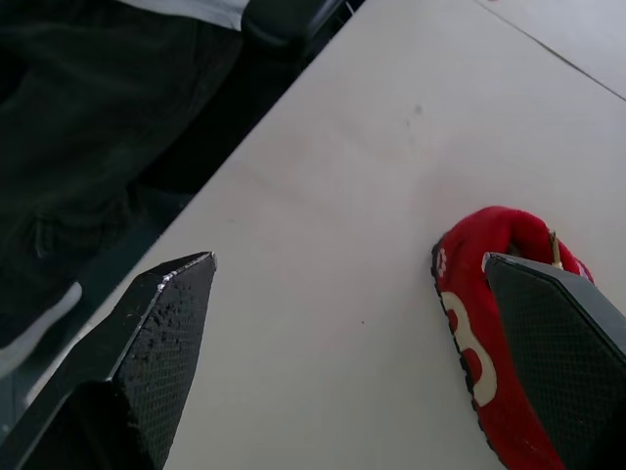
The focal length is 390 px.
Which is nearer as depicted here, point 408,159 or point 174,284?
point 174,284

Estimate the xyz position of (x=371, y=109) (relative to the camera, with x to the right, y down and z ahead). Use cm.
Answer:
(3.5, -8.1, 25.1)

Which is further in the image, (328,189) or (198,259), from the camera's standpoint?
(328,189)

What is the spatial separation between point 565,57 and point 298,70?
0.188 metres

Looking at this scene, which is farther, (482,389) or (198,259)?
(482,389)

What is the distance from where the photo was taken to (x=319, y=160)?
243 millimetres

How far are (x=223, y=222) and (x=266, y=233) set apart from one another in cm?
2.7

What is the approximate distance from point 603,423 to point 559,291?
2.2 cm

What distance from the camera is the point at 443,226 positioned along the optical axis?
231 millimetres

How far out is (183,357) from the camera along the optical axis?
7.8 centimetres

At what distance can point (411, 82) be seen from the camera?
0.841 ft

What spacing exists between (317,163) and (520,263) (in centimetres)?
17.0

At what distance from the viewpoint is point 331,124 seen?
9.78 inches

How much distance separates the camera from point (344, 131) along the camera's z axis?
247 millimetres

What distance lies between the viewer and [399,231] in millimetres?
231

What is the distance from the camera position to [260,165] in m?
0.241

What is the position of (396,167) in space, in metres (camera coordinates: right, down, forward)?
(0.050, -0.041, 0.241)

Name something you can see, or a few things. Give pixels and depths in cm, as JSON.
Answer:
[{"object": "loose red shoe", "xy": [488, 342], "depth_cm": 17.5}]
